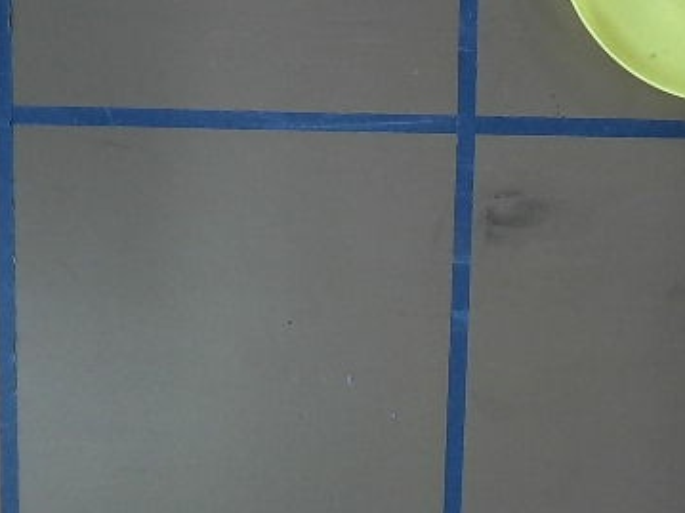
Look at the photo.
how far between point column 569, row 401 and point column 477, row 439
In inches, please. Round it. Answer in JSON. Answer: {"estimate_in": 2}
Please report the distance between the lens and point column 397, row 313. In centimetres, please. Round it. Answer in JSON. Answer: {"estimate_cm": 48}
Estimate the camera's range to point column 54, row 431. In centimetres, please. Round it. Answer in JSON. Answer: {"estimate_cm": 51}
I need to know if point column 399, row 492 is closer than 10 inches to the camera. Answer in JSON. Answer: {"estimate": false}
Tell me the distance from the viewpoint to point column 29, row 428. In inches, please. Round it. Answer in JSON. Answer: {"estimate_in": 20}
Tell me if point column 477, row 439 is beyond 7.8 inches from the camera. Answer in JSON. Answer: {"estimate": true}
